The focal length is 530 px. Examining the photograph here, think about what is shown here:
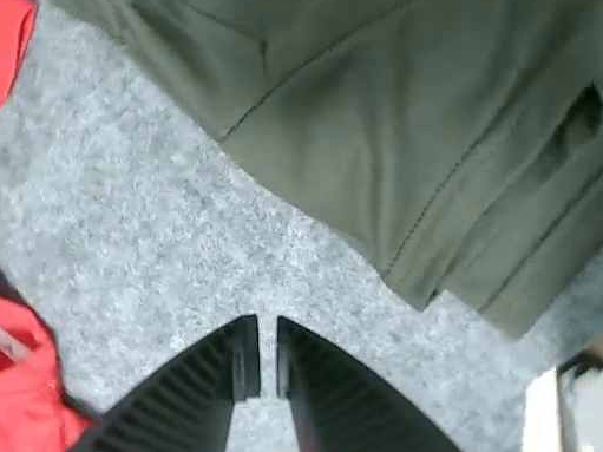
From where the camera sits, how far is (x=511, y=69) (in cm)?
19.0

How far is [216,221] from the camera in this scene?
8.80 inches

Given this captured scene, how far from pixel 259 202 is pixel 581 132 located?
122mm

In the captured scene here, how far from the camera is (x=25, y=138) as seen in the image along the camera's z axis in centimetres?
22.3

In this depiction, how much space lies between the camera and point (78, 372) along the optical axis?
0.844 feet

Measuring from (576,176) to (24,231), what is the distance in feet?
0.750

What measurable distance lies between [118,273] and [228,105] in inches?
3.60

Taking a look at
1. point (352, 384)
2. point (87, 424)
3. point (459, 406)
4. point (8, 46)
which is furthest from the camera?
point (87, 424)

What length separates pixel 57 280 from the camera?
0.243 meters

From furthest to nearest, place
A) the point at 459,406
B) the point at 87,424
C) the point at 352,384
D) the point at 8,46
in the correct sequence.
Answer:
the point at 87,424 → the point at 459,406 → the point at 8,46 → the point at 352,384

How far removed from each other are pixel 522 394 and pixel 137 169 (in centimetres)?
18.5

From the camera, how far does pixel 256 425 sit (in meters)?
0.251

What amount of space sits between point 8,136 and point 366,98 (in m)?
0.149

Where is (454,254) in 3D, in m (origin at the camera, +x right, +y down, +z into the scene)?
(0.061, 0.011, 0.212)

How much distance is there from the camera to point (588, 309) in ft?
0.691

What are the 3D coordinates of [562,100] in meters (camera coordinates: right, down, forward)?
(0.091, -0.044, 0.191)

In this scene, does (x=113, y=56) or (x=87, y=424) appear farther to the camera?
(x=87, y=424)

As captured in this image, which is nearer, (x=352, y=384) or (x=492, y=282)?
(x=352, y=384)

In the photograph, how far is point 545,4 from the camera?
0.183 meters

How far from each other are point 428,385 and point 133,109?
16.9cm

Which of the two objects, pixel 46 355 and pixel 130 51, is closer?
pixel 130 51

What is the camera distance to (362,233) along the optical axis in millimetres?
216

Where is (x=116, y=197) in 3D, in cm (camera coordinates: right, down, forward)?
(-7.9, -1.2, 22.6)
